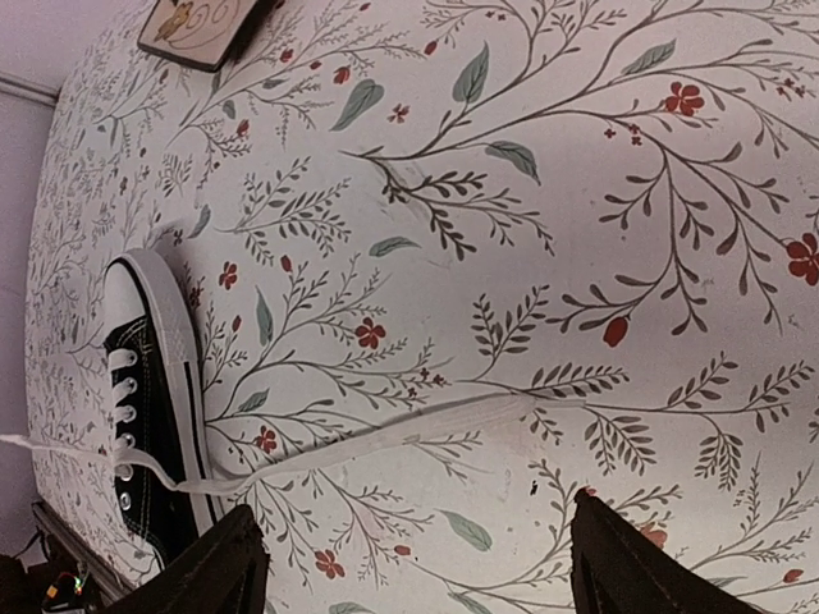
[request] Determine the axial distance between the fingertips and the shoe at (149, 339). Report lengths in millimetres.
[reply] 129 millimetres
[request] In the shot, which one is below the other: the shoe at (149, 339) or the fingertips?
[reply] the fingertips
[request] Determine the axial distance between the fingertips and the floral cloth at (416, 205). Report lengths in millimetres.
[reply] 122 millimetres
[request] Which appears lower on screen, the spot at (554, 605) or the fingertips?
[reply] the spot at (554, 605)
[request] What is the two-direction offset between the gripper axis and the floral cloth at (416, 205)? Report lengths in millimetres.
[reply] 1 millimetre to the right; 47 millimetres up
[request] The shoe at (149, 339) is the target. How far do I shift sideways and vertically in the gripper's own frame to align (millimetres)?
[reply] 152 millimetres to the left; 25 millimetres down
